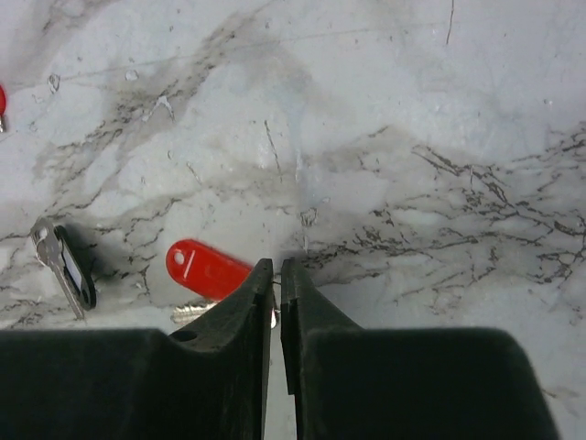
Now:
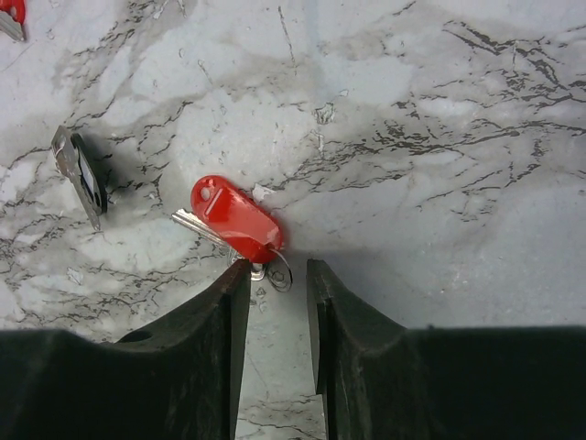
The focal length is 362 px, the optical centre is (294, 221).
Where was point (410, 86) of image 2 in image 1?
[385, 197]
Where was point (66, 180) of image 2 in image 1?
[45, 267]
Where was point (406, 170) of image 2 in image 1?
[383, 270]
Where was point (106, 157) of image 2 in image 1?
[91, 246]
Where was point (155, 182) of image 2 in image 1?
[142, 272]
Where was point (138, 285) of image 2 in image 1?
hidden
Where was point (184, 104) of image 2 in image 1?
[172, 201]
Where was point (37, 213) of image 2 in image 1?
[11, 298]
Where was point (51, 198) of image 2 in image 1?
[28, 284]
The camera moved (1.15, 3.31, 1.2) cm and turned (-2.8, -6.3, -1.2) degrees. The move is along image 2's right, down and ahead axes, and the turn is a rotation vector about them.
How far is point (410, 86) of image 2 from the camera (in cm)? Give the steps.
Match in image 1: (385, 197)
Lens distortion: small
Corrected for the turn = (385, 197) rotated by (2.8, 6.3, 1.2) degrees = (430, 180)
Disparity in y = 180 - 86 = 94 px
Pixels from centre = 180 - 221 = -41 px
Depth = (focal length * move down - pixels from centre * move ahead) / disparity = (362 * 3.31 - (-41) * 1.2) / 94 = (1198.22 - (-49.2)) / 94 = 1247.42 / 94 = 13.3 cm
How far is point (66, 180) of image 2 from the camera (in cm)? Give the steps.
Match in image 1: (45, 267)
Lens distortion: small
Corrected for the turn = (45, 267) rotated by (2.8, 6.3, 1.2) degrees = (100, 242)
Disparity in y = 242 - 180 = 62 px
Pixels from centre = 242 - 221 = 21 px
Depth = (focal length * move down - pixels from centre * move ahead) / disparity = (362 * 3.31 - 21 * 1.2) / 62 = (1198.22 - 25.2) / 62 = 1173.02 / 62 = 18.9 cm
